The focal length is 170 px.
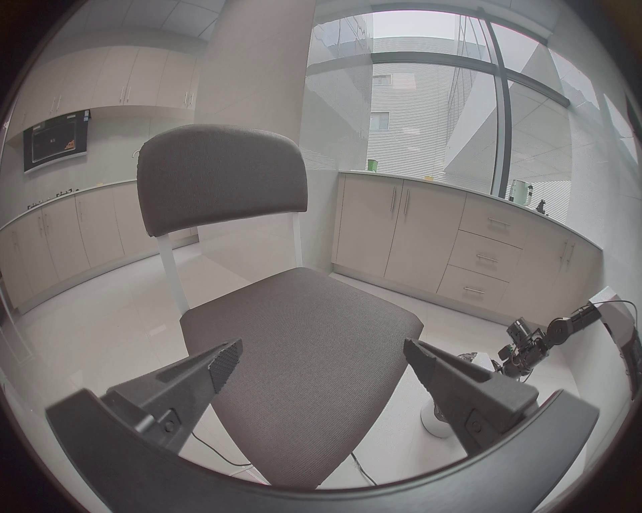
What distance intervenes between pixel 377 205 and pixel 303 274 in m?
0.785

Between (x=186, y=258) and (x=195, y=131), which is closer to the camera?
(x=195, y=131)

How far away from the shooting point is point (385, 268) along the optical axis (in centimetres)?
115.3

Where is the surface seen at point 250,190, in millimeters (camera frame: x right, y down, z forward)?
(-149, -143, 343)

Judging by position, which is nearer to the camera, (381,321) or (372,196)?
(381,321)

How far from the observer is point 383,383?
20.1 centimetres

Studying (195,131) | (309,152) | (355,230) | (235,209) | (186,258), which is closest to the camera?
(195,131)

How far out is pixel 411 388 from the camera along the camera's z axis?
55.1 cm

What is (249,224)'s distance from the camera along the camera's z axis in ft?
3.289

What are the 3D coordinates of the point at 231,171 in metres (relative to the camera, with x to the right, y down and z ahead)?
(-0.175, -0.168, 0.298)

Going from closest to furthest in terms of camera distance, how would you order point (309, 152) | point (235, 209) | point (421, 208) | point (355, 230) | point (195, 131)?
1. point (195, 131)
2. point (235, 209)
3. point (309, 152)
4. point (421, 208)
5. point (355, 230)

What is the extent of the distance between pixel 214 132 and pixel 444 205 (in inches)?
42.70

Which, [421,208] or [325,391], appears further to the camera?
[421,208]

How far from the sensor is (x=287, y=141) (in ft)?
1.243

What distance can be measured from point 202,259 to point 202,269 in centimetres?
21.3

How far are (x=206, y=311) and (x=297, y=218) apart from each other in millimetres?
338

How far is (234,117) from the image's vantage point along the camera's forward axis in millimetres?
774

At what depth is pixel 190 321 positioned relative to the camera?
0.921ft

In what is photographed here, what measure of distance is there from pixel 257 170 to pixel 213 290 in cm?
104.9

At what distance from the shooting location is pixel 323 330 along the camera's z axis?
0.291 meters

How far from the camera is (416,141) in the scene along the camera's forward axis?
1.209m

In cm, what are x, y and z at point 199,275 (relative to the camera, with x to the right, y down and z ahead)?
(-98.2, 14.9, 122.8)

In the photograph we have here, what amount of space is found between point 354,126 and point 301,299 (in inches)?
50.03
